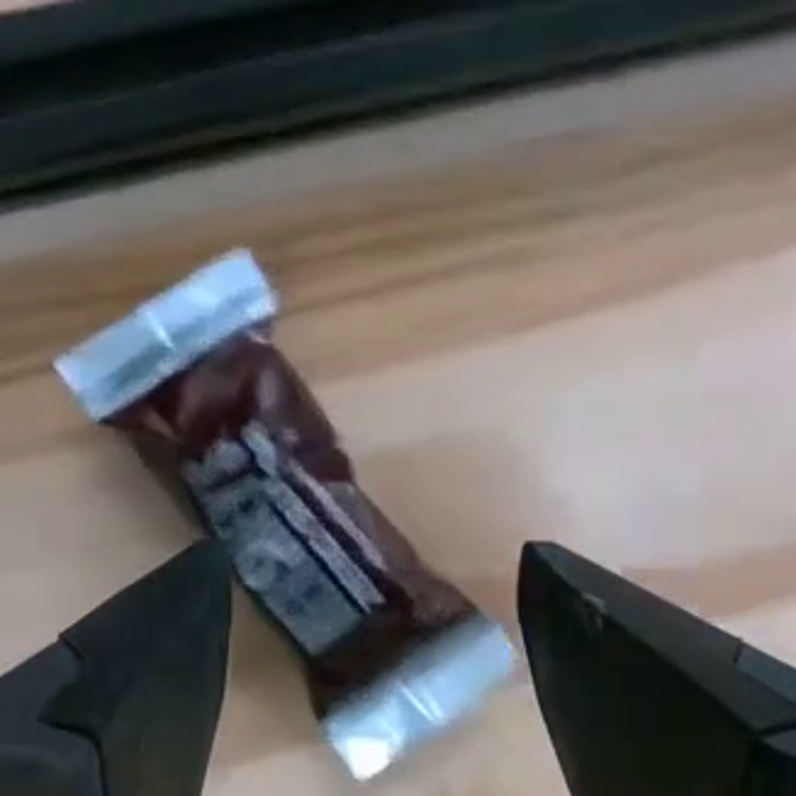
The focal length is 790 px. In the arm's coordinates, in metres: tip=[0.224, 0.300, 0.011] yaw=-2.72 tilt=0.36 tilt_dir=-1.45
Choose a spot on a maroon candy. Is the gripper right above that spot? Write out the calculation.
Maroon candy: pixel (283, 541)
Where the gripper would land: (380, 576)
Offset right in the picture ≈ -0.014 m
Offset up in the picture ≈ 0.005 m
Picture right, in the arm's axes = (cos(yaw), sin(yaw)) = (cos(-2.72), sin(-2.72)) = (-0.912, -0.409)
Picture up, in the arm's axes = (-sin(yaw), cos(yaw)) = (0.409, -0.912)
Move = offset right * picture right + offset up * picture up = -0.014 * (-0.912, -0.409) + 0.005 * (0.409, -0.912) = (0.015, 0.001) m
Target = tip + move = (0.224, 0.300) + (0.015, 0.001) = (0.239, 0.301) m
Length of the move = sqrt(0.015^2 + 0.001^2) = 0.015 m
Lined up (within 0.02 m)? 0.015 < 0.02, so yes
